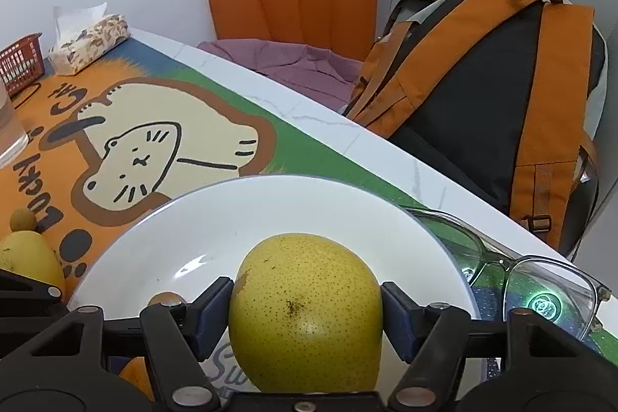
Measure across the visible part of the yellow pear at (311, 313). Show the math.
True span: about 5.1 cm
Opposite edges: (229, 313), (382, 313)
Apparent span = 382 - 229 = 153 px
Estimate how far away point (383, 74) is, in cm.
50.5
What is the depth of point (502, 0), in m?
0.413
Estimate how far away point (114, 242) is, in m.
0.204
